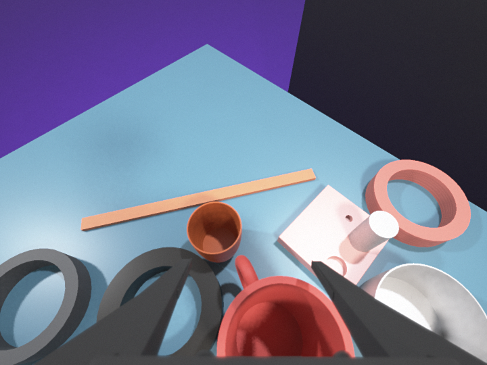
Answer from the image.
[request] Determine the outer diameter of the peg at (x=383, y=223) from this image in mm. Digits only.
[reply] 26
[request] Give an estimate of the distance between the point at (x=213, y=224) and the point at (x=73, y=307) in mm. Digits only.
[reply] 151
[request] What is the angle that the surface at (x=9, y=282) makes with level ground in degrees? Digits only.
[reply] 90
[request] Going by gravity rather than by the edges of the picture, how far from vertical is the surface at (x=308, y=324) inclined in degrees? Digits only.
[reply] 3
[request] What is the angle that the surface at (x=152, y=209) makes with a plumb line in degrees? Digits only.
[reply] 89
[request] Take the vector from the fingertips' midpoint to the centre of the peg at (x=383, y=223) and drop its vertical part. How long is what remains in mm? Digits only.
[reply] 132
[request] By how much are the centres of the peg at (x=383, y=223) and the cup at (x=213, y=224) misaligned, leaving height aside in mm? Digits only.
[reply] 155
